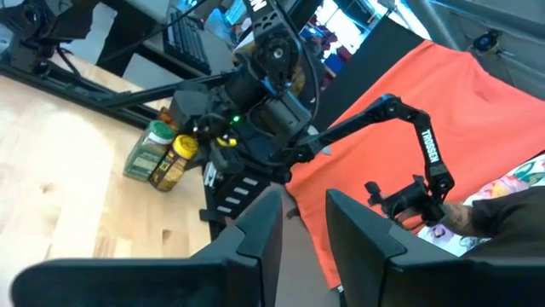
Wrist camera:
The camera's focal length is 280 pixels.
1. Camera-to-surface at column 336, row 148 range, in m?
2.33 meters
2. Based on this photo, what's the distance between the surface at column 288, row 221 and the surface at column 313, row 269, in m?
0.44 meters
3. From this vantage point, how far off is the surface at column 330, row 268, in m?
2.15 meters
4. The surface at column 315, row 253 — depth, in m?
2.25 meters
5. The surface at column 335, row 175 vs the surface at column 444, row 95: is the first one nearer the camera?
No
